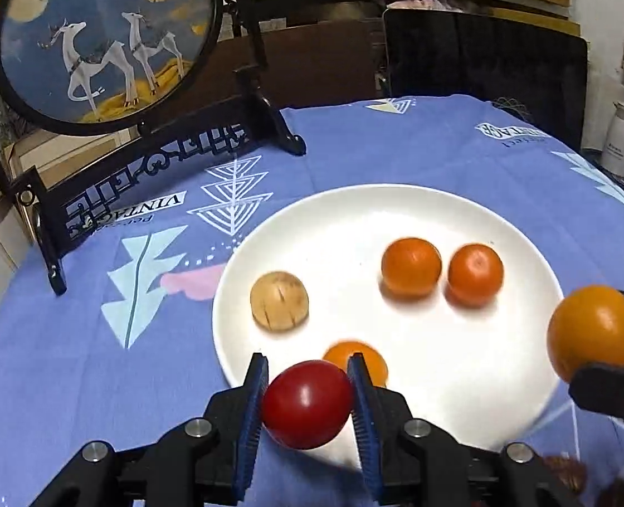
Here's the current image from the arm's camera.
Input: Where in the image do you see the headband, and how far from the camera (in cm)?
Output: No headband in view, so I can't say.
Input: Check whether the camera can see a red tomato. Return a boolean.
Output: True
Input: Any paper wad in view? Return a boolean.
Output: False
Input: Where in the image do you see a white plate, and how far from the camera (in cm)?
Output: (451, 213), 29.6 cm
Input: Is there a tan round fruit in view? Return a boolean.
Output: True
